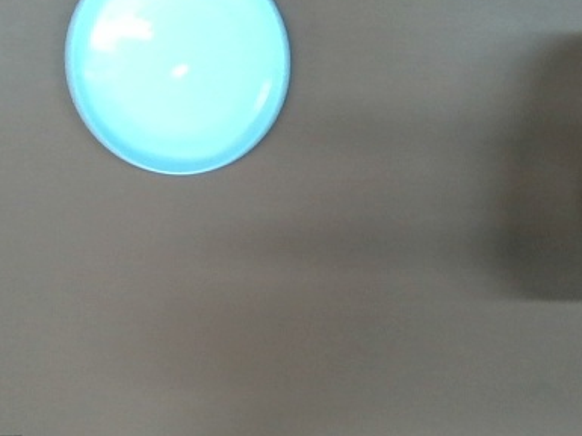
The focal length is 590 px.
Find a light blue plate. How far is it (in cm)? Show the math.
Location: (177, 50)
Edge pixels: (65, 59), (289, 59)
Size in pixels = 289 - 65 = 224 px
Actual size ≈ 18.9 cm
Distance from the camera = focal length · actual size / size in pixels = 590 · 18.9 / 224 = 49.8 cm
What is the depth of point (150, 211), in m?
0.55
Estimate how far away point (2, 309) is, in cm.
57.0
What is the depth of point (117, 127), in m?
0.52
